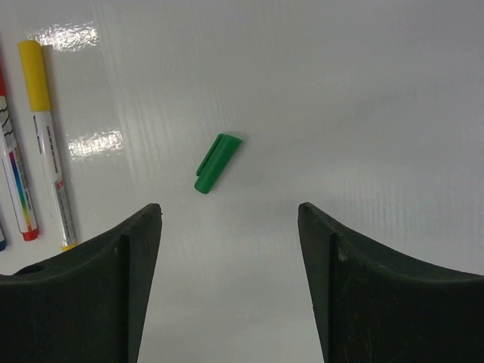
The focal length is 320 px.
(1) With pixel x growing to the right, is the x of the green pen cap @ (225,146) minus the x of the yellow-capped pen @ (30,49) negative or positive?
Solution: Positive
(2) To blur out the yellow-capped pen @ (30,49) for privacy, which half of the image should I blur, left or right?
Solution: Left
